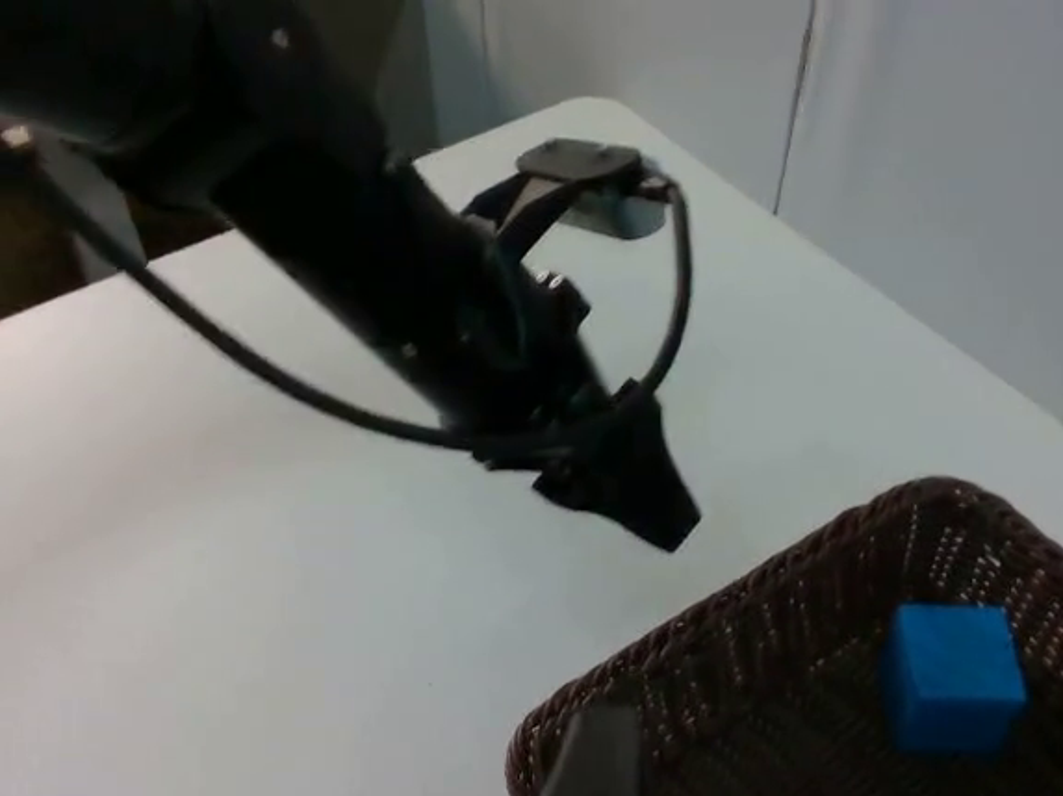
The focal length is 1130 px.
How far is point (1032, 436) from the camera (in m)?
0.708
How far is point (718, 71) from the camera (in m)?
0.822
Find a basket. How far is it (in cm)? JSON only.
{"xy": [780, 783], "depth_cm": 53.9}
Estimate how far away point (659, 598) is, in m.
0.621
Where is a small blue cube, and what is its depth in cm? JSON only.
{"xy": [952, 681], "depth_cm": 51.2}
